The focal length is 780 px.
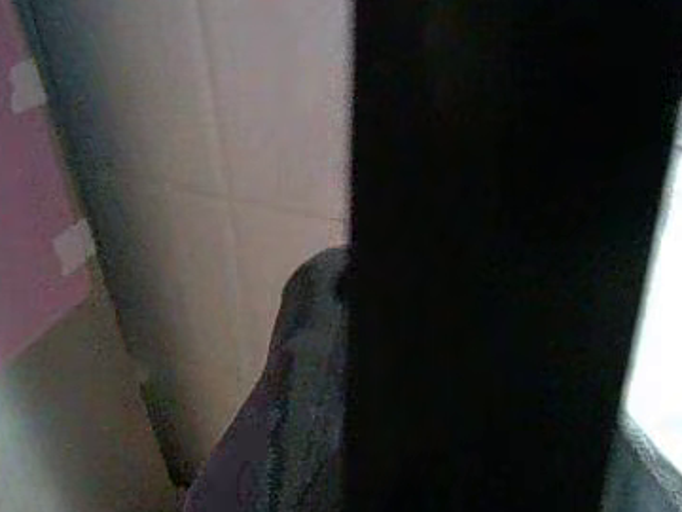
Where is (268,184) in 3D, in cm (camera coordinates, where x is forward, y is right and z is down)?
(67.6, -6.4, -6.1)

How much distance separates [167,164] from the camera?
0.723 meters

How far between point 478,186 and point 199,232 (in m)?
0.715

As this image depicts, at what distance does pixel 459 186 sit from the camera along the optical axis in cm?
5.1

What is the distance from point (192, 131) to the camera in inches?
27.05

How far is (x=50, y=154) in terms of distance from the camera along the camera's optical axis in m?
0.617

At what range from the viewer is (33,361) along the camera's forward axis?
0.629 metres

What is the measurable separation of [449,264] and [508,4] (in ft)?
0.056

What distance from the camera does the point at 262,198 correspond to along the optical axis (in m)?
0.688

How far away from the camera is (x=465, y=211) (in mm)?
51

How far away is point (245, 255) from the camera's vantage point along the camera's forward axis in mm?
738

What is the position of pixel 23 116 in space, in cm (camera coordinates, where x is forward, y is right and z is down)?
(58.8, -23.8, -10.4)

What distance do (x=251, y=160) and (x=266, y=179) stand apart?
0.068 feet

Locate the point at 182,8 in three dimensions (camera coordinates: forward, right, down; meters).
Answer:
(0.622, -0.126, -0.196)

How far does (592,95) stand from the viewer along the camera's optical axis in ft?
0.157
